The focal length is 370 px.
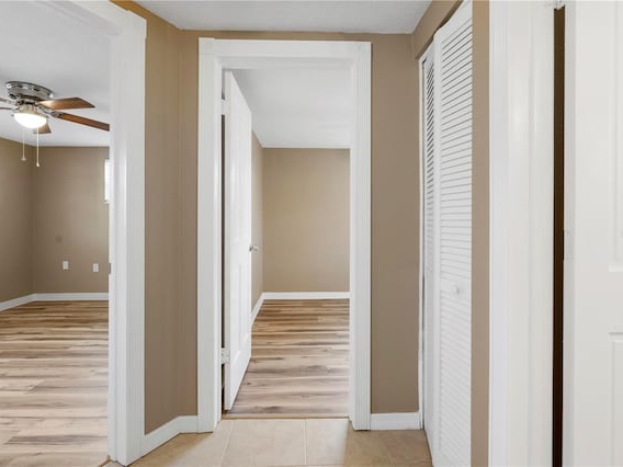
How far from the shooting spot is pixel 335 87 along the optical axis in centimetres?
304

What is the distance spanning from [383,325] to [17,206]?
5.48 m

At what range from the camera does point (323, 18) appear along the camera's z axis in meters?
1.91

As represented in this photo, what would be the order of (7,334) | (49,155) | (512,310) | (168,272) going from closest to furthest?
1. (512,310)
2. (168,272)
3. (7,334)
4. (49,155)

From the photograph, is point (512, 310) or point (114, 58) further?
point (114, 58)

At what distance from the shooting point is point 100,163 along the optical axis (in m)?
5.50

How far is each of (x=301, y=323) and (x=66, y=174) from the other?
4.13 meters

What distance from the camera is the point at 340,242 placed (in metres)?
5.74

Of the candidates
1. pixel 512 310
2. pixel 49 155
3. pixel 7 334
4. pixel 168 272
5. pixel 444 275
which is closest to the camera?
pixel 512 310

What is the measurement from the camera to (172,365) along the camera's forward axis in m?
2.01

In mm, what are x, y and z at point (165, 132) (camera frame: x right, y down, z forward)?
(-775, -537, 1960)

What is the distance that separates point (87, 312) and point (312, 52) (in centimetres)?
446

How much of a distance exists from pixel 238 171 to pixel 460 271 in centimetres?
160

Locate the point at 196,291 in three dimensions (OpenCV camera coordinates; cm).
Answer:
(-63, 32, 204)

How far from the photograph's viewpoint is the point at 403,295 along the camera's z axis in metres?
2.10

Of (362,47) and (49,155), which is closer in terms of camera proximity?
(362,47)

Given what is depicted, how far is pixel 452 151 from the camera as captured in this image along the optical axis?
157 cm

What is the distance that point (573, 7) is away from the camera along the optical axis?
3.64 ft

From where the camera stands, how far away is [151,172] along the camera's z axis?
1.88m

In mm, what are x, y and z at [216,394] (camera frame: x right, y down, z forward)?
(-529, 895, 2067)

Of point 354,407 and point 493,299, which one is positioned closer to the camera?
point 493,299

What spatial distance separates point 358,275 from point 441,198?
25.4 inches

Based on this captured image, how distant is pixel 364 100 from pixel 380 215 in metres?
0.64
